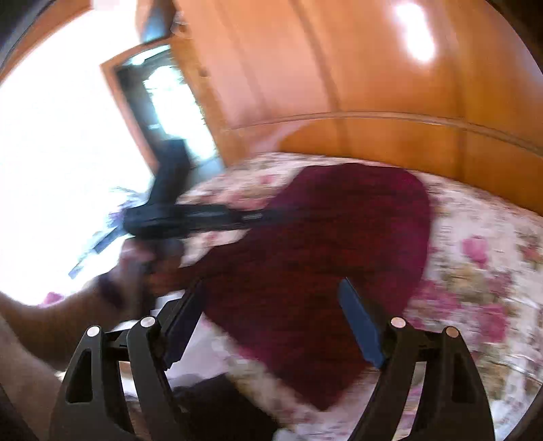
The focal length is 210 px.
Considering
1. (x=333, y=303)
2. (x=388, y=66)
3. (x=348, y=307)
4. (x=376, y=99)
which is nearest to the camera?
(x=348, y=307)

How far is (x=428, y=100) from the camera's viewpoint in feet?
1.07

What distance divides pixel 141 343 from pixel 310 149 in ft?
2.50

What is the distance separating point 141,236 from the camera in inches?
7.40

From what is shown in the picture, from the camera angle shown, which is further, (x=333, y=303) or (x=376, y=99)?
(x=376, y=99)

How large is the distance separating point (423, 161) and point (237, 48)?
2.654 ft

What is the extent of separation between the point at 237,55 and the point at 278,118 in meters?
0.35

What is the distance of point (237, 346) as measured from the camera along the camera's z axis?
0.704 ft

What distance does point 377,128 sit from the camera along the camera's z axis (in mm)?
490

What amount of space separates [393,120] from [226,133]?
2.869ft

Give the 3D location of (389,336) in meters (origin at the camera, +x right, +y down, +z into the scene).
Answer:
(0.047, 0.043, 0.063)

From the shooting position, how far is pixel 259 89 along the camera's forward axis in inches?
27.81

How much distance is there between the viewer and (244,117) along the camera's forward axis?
0.88 metres

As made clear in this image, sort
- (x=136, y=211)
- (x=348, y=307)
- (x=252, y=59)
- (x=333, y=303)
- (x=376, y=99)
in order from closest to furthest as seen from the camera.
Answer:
(x=348, y=307), (x=136, y=211), (x=333, y=303), (x=376, y=99), (x=252, y=59)

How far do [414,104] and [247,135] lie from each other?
29.60 inches

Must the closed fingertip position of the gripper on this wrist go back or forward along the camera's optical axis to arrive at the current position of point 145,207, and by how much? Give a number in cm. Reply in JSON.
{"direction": "forward", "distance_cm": 5.6}

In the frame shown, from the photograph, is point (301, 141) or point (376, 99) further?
point (301, 141)

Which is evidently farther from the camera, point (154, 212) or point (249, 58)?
point (249, 58)

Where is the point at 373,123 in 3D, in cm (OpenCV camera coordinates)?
(29.3, -29.2, 49.1)

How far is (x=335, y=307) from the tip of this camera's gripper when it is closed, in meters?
0.13

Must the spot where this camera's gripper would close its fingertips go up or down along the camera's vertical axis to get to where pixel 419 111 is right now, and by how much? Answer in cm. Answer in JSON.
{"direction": "up", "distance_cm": 32.8}

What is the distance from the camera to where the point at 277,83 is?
0.63m

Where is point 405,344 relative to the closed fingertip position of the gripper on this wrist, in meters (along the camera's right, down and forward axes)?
(0.048, 0.007, -0.075)

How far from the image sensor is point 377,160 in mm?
546

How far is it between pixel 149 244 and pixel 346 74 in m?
0.63

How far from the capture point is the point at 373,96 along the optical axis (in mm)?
443

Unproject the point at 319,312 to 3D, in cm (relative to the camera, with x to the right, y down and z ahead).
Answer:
(5.6, 10.0, 21.9)
